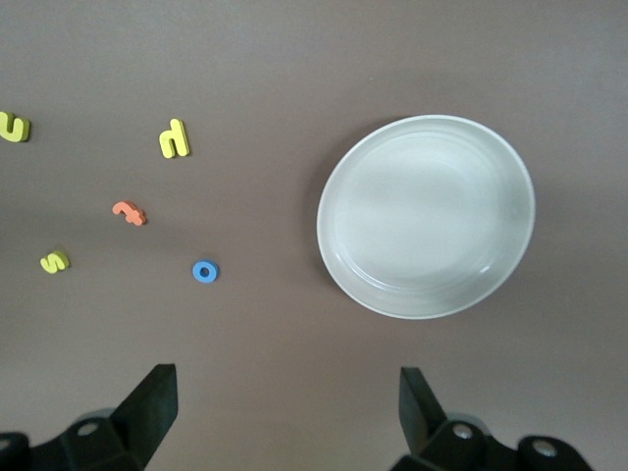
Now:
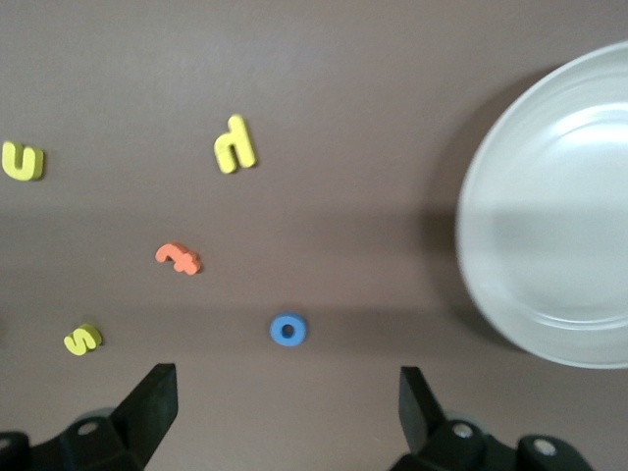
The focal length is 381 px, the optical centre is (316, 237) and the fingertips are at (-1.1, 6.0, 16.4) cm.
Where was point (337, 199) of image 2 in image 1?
[245, 185]
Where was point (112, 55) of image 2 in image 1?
[87, 59]
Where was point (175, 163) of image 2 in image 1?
[130, 145]
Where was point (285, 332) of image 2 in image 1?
[203, 272]
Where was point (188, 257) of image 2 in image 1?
[136, 213]
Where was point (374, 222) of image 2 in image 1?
[270, 203]
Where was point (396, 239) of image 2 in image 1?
[284, 217]
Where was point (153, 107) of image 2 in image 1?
[116, 102]
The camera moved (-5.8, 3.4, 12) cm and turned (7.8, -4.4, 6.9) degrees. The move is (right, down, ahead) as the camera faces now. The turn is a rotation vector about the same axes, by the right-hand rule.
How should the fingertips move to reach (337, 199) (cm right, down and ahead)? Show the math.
Same point in image 1: (245, 185)
Lens distortion: small
Corrected for the turn = (245, 185) rotated by (-7.8, 4.4, -6.9) degrees = (273, 244)
Disparity in x = 273 − 337 = -64 px
Pixels from centre = 273 − 316 = -43 px
Depth = (focal length × move right − pixels from centre × move ahead) ÷ disparity = (381 × (-5.8) − (-43) × 12) ÷ (-64) = (-2209.8 − (-516)) ÷ (-64) = -1693.8 ÷ (-64) = 26.5 cm
Right of the camera = (x − centre x) × depth ÷ focal length = (337 − 316) × 26.5 ÷ 381 = 1.5 cm
Down from the camera = (y − centre y) × depth ÷ focal length = (199 − 237) × 26.5 ÷ 381 = -2.6 cm
From the fingertips = (right, down, depth) − fingertips = (1.5, -2.6, 26.5) − (-1.1, 6.0, 16.4) = (2.6, -8.6, 10.1) cm
Is that point where the fingertips would close? no
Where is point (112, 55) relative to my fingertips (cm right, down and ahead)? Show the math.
Same point in image 1: (87, 59)
Lens distortion: small
Corrected for the turn = (87, 59) rotated by (-7.8, 4.4, -6.9) degrees = (120, 149)
Disparity in y = 149 − 55 = 94 px
Pixels from centre = 149 − 237 = -88 px
Depth = (focal length × move down − pixels from centre × move ahead) ÷ disparity = (381 × 3.4 − (-88) × 12) ÷ 94 = (1295.4 − (-1056)) ÷ 94 = 2351.4 ÷ 94 = 25.0 cm
Right of the camera ≈ -13.5 cm
Down from the camera ≈ -12.1 cm
From the fingertips = (right, down, depth) − fingertips = (-13.5, -12.1, 25.0) − (-1.1, 6.0, 16.4) = (-12.4, -18.1, 8.6) cm
Is that point where the fingertips would close? no
